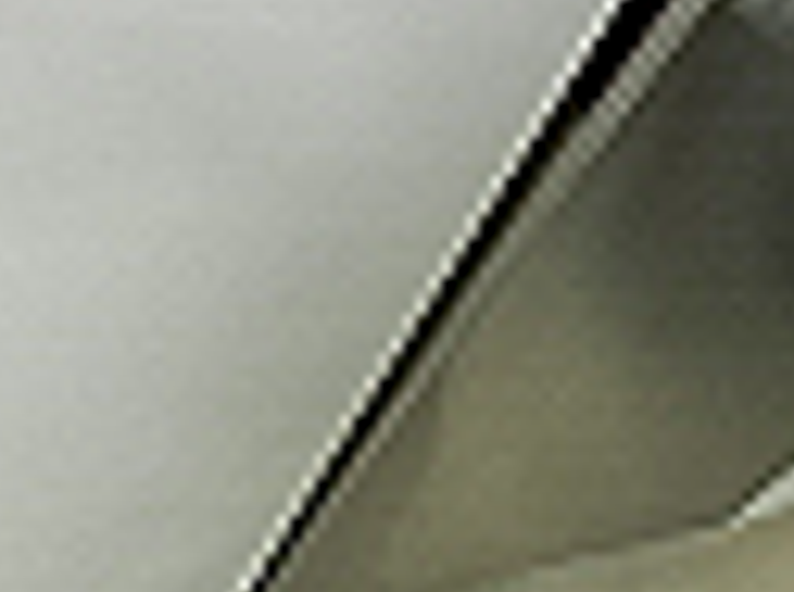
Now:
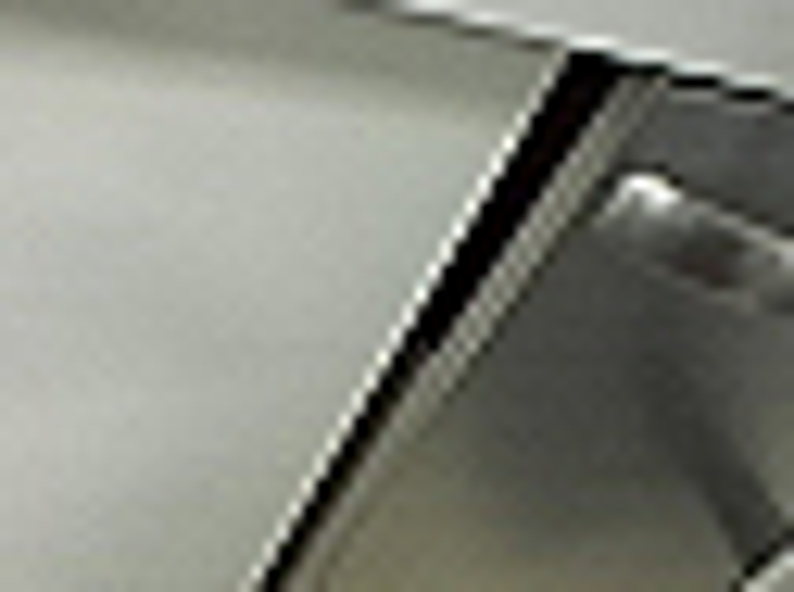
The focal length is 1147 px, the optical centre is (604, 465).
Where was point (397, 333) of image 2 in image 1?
[549, 102]
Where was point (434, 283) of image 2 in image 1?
[588, 53]
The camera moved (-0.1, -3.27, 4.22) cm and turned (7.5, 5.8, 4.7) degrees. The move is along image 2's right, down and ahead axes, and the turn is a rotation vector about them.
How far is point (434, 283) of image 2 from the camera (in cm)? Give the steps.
Same point in image 1: (588, 53)
Lens distortion: small
With the camera's turn undone = (588, 53) rotated by (-7.5, -5.8, -4.7) degrees = (447, 221)
Disparity in y = 221 − 283 = -62 px
Pixels from centre = 221 − 465 = -244 px
Depth = (focal length × move down − pixels from centre × move ahead) / disparity = (1147 × (-3.27) − (-244) × 4.22) / (-62) = (-3750.69 − (-1029.68)) / (-62) = -2721.01 / (-62) = 43.9 cm
